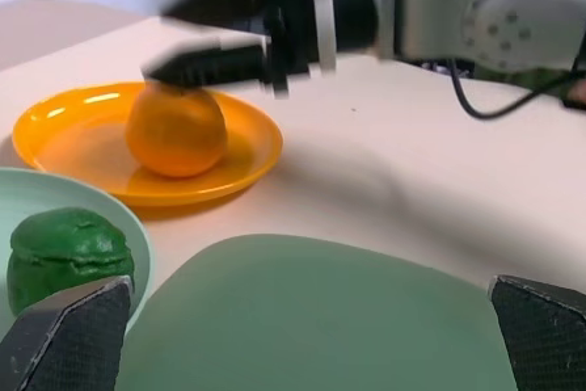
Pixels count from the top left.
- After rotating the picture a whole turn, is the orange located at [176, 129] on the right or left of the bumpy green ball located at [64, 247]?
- right
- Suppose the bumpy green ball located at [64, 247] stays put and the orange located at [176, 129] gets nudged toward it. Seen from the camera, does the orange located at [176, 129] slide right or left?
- left
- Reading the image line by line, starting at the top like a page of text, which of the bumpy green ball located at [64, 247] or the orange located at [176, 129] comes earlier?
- the orange
